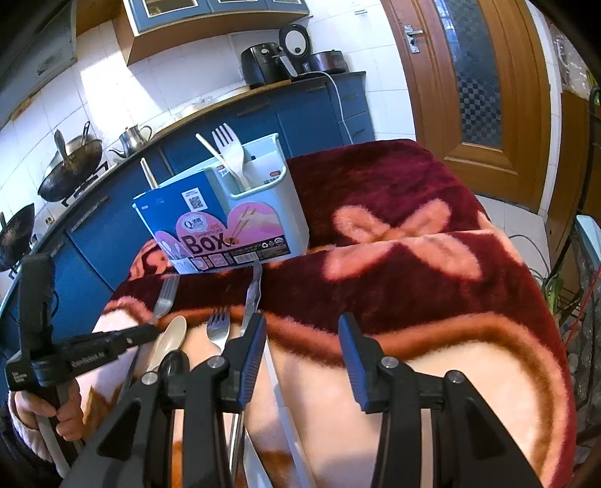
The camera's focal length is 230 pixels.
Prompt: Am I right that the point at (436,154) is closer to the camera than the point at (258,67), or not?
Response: no

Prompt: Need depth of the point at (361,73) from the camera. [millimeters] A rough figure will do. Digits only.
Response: 1016

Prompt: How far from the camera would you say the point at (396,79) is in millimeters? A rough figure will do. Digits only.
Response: 937

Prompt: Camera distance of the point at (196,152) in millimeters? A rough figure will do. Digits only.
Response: 621

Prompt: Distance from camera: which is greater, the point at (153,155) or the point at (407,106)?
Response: point at (407,106)

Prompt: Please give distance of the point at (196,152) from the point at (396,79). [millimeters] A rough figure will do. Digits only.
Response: 1178

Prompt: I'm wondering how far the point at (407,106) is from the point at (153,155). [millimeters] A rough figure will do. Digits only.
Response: 1324

